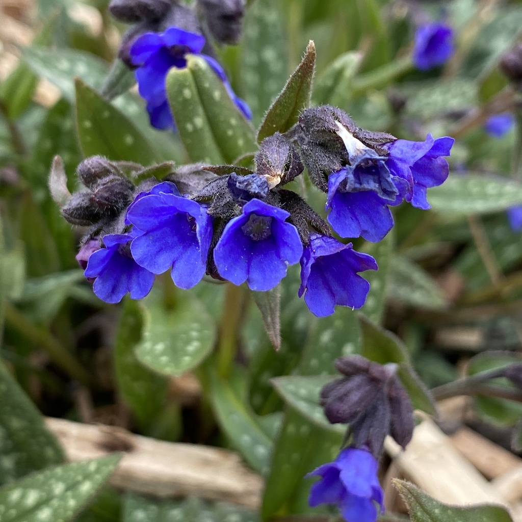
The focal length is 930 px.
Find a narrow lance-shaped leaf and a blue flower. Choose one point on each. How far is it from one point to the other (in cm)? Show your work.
Narrow lance-shaped leaf: pixel (221, 112), depth ~ 18.5 cm
Blue flower: pixel (159, 64), depth ~ 18.2 cm
Offset in the image plane ~ 1.5 cm
Depth offset = 18.5 - 18.2 = 0.3 cm
Total distance = sqrt(offset in the image plane**2 + depth offset**2) = sqrt(1.5**2 + 0.3**2) = 1.5 cm
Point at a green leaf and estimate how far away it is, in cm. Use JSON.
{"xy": [134, 371], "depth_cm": 21.4}
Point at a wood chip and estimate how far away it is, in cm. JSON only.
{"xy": [163, 463], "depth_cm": 20.8}
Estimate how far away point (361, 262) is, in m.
0.147
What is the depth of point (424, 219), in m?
0.269
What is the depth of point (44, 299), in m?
0.219
